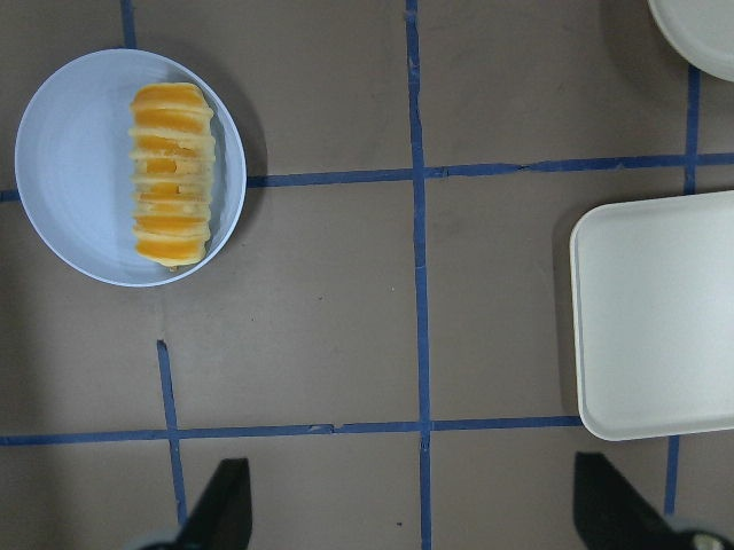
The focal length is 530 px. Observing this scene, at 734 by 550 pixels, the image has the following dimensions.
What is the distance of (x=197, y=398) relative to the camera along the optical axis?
0.51 metres

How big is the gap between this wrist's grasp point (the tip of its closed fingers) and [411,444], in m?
0.37

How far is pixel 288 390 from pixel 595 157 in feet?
1.15

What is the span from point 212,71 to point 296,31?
0.08 metres

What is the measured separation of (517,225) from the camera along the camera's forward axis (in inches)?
18.68

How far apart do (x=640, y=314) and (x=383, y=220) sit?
0.25 metres

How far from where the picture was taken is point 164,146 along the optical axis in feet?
1.39

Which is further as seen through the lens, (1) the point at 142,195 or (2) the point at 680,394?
(2) the point at 680,394

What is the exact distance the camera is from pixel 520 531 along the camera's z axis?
527mm

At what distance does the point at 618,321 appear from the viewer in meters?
0.48

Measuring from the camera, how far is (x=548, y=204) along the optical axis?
0.47 meters

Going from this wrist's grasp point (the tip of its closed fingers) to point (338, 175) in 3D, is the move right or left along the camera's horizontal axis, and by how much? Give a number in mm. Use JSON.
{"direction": "left", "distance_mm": 38}

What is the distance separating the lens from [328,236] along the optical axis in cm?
48.0

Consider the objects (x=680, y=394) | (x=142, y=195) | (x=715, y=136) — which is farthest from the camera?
(x=680, y=394)

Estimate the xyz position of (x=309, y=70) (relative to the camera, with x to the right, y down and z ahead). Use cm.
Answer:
(-5.1, -17.7, 45.5)

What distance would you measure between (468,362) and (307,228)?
194mm

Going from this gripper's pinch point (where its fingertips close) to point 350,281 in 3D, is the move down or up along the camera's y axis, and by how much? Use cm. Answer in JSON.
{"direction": "up", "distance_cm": 5.4}

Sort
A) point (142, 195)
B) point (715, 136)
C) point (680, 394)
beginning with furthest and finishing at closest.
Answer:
point (680, 394) > point (715, 136) > point (142, 195)

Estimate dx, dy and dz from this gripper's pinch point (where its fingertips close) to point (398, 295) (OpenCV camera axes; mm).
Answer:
(15, -41, 328)

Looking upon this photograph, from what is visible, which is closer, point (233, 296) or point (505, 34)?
point (505, 34)

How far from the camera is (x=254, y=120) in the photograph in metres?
0.46

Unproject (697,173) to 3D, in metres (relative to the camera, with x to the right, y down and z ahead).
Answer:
(0.287, -0.090, 0.463)

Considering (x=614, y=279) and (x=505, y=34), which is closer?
(x=505, y=34)

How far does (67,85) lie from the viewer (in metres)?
0.44

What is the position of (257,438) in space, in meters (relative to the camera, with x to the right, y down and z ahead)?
(-0.107, 0.156, 0.515)

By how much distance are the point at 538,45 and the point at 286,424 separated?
0.41m

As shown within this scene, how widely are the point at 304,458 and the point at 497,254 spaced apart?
26.9 cm
